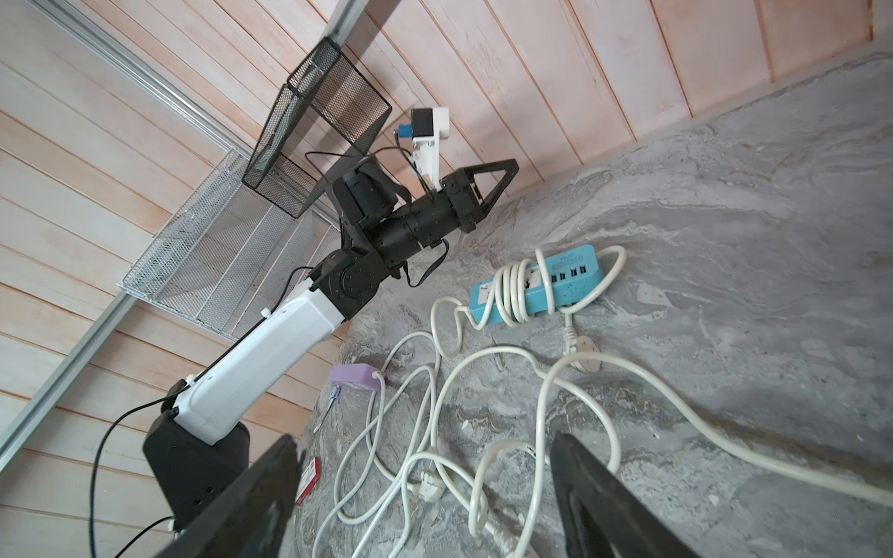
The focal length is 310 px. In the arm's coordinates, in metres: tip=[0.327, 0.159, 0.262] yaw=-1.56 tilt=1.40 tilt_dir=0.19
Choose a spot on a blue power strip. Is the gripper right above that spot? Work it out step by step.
Blue power strip: at (571, 281)
Going straight down, the gripper lands: below the picture
Gap right in the picture ≈ 0.018 m
Gap up in the picture ≈ 0.221 m
Picture right, in the arm's axes = (cos(yaw), sin(yaw)) = (cos(-1.56), sin(-1.56)) = (0.011, -1.000)
Picture up, in the arm's axes = (-sin(yaw), cos(yaw)) = (1.000, 0.011)
Move = gap right * picture right + gap up * picture up = 0.018 * (0.011, -1.000) + 0.221 * (1.000, 0.011) = (0.221, -0.016) m
Target = tip + move = (0.327, 0.159) + (0.221, -0.016) = (0.548, 0.143) m
Length of the move = sqrt(0.221^2 + (-0.016)^2) = 0.222 m
Lined up (within 0.02 m)? 0.222 >= 0.02, so no
